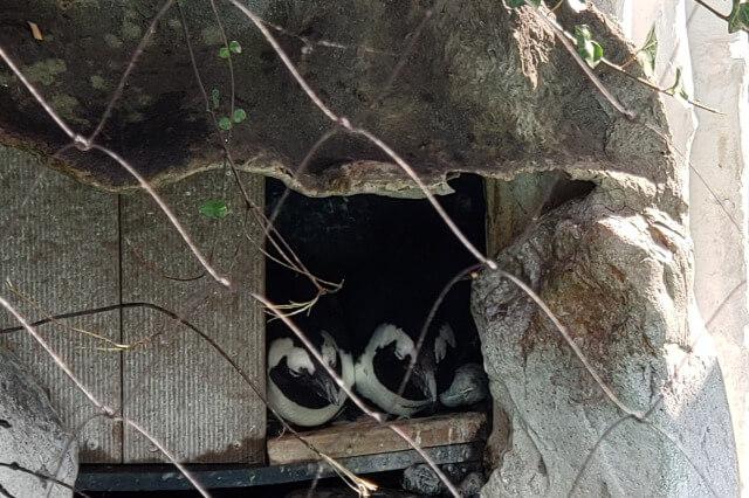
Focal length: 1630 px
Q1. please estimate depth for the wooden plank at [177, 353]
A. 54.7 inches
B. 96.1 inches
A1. B. 96.1 inches

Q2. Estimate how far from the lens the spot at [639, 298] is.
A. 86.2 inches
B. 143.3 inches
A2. A. 86.2 inches

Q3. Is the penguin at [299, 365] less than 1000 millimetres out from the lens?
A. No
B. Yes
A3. A. No

